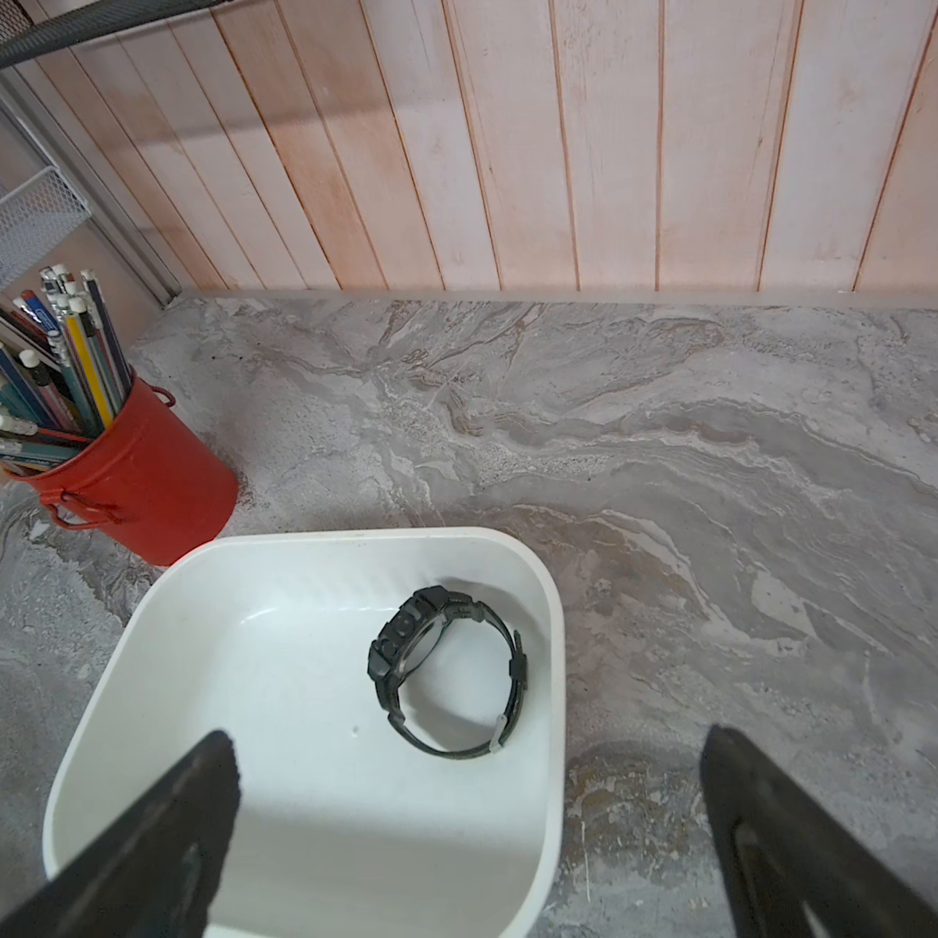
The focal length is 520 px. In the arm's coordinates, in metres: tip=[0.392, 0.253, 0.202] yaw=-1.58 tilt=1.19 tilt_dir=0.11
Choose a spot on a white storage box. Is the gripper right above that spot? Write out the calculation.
White storage box: pixel (285, 692)
Where the gripper would land: (599, 870)
Gap right in the image: about -0.178 m
Gap up in the image: about 0.084 m
Image right, in the arm's axes = (cos(yaw), sin(yaw)) = (cos(-1.58), sin(-1.58)) = (-0.009, -1.000)
Image up, in the arm's axes = (-sin(yaw), cos(yaw)) = (1.000, -0.009)
Move = gap right * image right + gap up * image up = -0.178 * (-0.009, -1.000) + 0.084 * (1.000, -0.009) = (0.086, 0.177) m
Target = tip + move = (0.392, 0.253) + (0.086, 0.177) = (0.478, 0.430) m
Length of the move = sqrt(0.086^2 + 0.177^2) = 0.197 m
Lined up (within 0.02 m)? 0.197 >= 0.02, so no
